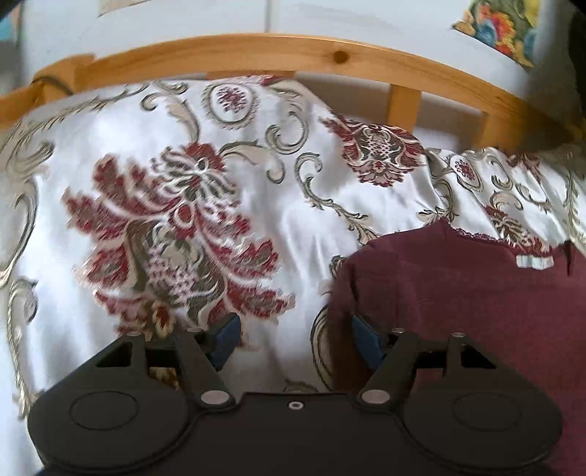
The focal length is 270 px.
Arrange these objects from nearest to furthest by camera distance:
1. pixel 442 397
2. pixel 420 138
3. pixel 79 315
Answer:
pixel 442 397
pixel 79 315
pixel 420 138

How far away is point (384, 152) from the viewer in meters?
0.331

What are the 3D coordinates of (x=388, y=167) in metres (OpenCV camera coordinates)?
(0.116, -0.108, 0.322)

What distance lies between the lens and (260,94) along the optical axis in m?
0.276

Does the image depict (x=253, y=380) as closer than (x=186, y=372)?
No

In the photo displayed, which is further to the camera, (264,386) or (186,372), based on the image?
(264,386)

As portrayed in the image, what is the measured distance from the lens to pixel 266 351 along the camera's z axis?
0.536ft

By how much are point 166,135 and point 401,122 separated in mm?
323

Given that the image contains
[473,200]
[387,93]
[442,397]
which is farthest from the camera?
[387,93]

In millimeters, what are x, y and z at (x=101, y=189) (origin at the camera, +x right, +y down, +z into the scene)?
(-129, -42, 144)

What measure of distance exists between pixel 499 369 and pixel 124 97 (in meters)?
0.319

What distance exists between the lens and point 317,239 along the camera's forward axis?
0.234 meters

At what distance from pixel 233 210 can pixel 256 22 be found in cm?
32.6

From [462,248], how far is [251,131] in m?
0.236

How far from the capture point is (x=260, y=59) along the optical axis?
0.289 m

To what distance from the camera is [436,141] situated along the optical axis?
1.279 ft

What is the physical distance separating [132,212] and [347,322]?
0.159 metres

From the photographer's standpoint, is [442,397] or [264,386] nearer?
[442,397]

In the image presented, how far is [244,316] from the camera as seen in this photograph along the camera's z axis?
0.174 meters

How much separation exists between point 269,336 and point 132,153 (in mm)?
169

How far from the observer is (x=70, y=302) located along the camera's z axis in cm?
10.6

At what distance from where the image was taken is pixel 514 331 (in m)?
0.176

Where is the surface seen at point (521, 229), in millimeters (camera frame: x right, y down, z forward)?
(266, -28, 242)
